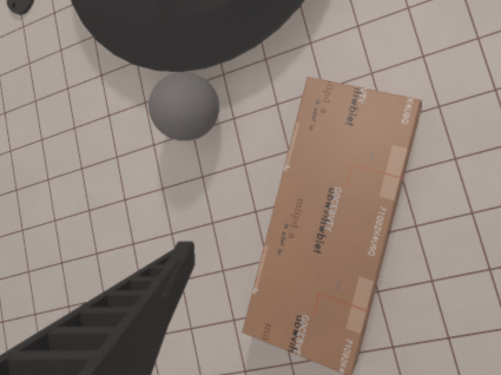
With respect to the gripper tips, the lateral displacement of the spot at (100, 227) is 156 mm to the left.
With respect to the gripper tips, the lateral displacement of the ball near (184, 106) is 84 mm to the left.
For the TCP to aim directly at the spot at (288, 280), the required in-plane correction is 24 mm to the left and 60 mm down.
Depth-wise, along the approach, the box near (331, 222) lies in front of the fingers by 90 mm.
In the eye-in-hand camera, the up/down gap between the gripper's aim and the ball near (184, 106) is 33 mm up.
